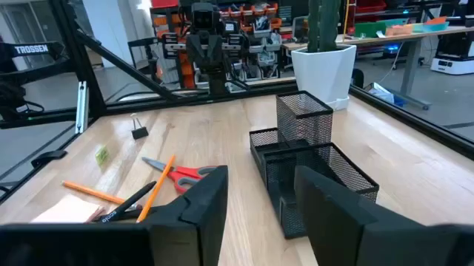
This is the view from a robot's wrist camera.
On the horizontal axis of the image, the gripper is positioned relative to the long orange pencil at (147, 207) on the right.
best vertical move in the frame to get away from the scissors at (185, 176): up
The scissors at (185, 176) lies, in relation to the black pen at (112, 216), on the right side of it in the image.
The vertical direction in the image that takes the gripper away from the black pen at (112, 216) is up.
